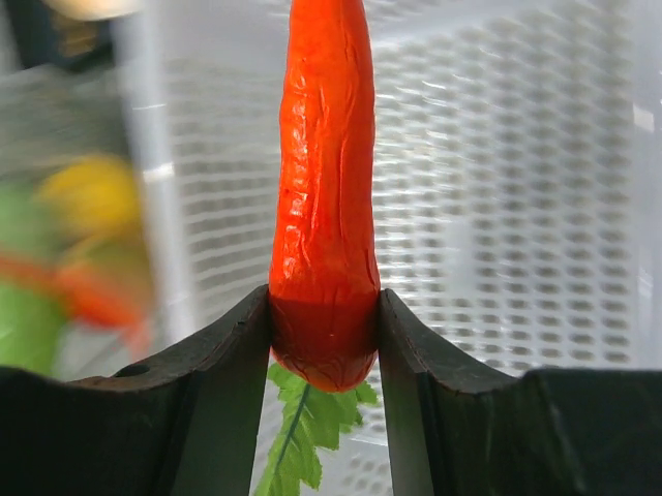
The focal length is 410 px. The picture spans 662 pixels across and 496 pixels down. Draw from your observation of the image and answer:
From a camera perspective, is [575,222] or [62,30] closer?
[575,222]

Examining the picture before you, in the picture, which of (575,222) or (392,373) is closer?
(392,373)

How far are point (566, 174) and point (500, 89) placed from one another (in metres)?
0.058

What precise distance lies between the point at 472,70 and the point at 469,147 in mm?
42

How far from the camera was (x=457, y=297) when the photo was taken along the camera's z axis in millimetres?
250

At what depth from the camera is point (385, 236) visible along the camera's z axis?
0.265 metres

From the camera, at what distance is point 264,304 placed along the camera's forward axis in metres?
0.126

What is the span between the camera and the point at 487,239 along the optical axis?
0.237 m

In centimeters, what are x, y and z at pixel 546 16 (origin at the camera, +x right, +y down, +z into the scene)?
(10.6, -11.8, 20.5)

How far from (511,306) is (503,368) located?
0.040 m

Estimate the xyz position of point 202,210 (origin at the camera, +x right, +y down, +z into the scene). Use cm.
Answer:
(-7.3, -1.9, 21.8)

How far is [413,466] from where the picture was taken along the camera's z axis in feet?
0.218

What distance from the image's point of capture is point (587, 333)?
0.729ft

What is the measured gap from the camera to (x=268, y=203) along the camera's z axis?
9.94 inches

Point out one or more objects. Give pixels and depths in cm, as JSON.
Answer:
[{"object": "carrot", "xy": [323, 186], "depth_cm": 11.9}]

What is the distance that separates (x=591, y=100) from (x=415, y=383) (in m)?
0.205

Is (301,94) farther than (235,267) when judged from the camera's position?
No

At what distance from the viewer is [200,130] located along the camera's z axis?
0.707 feet
